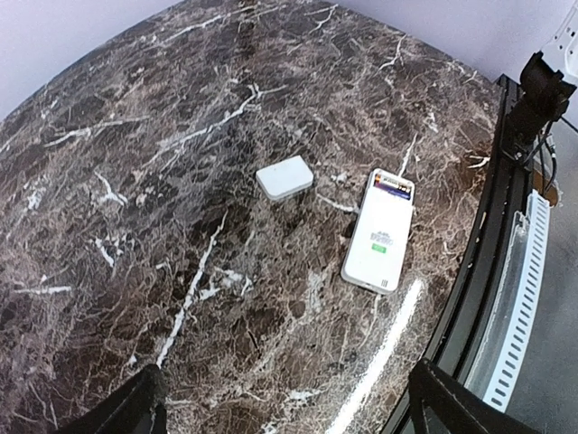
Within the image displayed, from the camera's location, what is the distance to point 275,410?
228mm

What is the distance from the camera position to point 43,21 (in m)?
0.362

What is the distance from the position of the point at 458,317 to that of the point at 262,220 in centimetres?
22.9

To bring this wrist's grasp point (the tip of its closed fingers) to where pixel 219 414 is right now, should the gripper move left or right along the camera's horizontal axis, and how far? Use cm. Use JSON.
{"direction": "left", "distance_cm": 5.5}

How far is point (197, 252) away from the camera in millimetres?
292

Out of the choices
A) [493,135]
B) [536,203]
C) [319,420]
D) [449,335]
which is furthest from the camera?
[493,135]

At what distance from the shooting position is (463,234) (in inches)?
12.61

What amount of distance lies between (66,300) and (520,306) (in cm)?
50.0

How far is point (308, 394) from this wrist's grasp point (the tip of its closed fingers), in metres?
0.174

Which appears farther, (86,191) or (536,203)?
(536,203)

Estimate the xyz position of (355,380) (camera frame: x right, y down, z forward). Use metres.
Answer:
(0.065, 0.143, 0.244)

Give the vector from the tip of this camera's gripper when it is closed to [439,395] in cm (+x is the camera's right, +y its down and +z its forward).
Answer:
(4.2, -0.4, -2.3)

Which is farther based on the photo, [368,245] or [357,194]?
[357,194]

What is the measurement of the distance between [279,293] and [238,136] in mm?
195

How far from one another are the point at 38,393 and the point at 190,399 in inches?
6.47

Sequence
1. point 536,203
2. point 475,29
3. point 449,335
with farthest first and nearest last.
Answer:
point 475,29, point 536,203, point 449,335

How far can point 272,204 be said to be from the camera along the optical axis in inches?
12.72

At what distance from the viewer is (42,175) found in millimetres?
323

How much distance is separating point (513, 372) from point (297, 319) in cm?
25.0

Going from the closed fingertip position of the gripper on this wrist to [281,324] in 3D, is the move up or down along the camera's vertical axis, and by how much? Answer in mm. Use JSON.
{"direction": "down", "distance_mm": 40}

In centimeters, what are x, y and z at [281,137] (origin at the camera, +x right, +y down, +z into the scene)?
(0.0, -9.7, 36.9)

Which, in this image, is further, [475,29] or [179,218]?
[475,29]

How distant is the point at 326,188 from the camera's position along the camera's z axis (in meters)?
0.337

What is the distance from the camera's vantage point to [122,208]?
309 millimetres

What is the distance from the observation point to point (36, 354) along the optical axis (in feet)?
0.734

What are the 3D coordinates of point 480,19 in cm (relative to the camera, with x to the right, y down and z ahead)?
(43.4, -43.2, 48.0)

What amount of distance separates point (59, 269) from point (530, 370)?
532 millimetres
